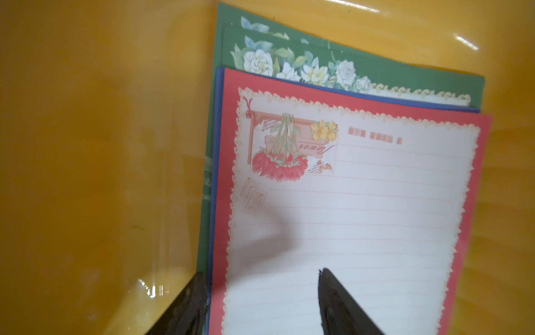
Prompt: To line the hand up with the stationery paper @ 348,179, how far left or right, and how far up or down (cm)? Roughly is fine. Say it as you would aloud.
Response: right: five centimetres, up: three centimetres

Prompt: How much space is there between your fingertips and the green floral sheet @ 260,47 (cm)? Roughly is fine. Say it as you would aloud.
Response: eleven centimetres

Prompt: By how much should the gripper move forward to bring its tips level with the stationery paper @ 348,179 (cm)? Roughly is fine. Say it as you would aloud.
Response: three centimetres

